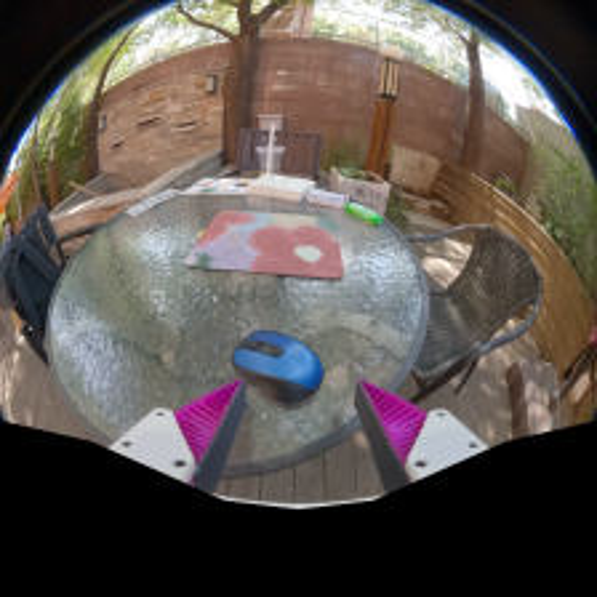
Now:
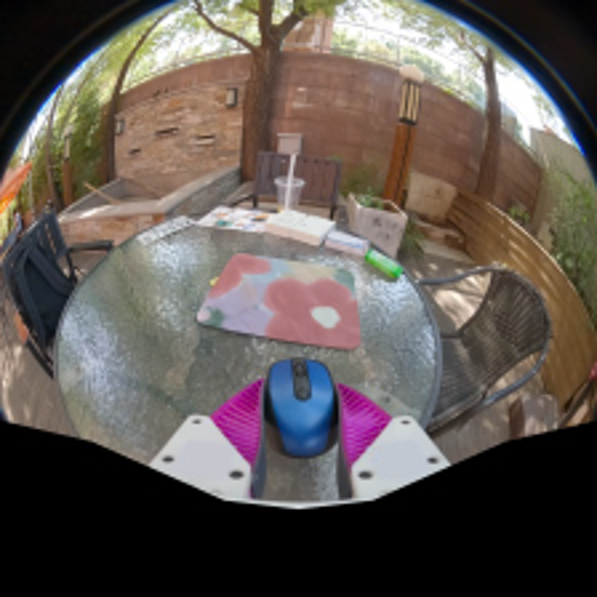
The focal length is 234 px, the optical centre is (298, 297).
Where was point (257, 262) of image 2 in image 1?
[241, 216]
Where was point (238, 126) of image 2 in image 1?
[219, 111]
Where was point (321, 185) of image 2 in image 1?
[302, 157]
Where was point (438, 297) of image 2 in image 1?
[426, 264]
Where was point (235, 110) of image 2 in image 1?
[216, 96]
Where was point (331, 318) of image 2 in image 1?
[314, 254]
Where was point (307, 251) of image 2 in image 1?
[290, 206]
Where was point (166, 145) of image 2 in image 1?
[148, 135]
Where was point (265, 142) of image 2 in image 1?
[246, 123]
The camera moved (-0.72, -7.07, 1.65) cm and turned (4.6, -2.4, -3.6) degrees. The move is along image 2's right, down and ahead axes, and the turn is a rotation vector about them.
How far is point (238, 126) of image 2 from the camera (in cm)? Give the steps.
Match in image 1: (219, 111)
Lens distortion: too large to triangulate
Estimated depth ≈ 246.1 cm
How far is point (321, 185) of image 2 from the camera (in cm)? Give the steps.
Match in image 1: (302, 157)
Lens distortion: too large to triangulate
Estimated depth ≈ 120.3 cm
